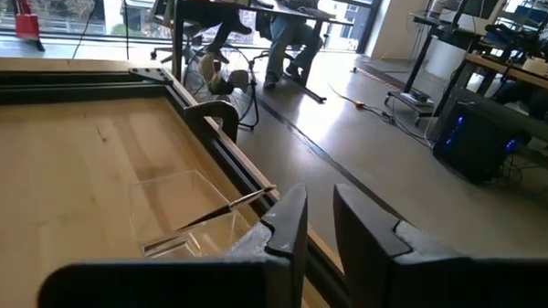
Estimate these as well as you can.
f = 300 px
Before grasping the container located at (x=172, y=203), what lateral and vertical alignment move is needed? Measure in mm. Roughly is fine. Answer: Left by 143 mm, then down by 114 mm.
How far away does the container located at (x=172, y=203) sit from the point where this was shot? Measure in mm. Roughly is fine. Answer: 315 mm.
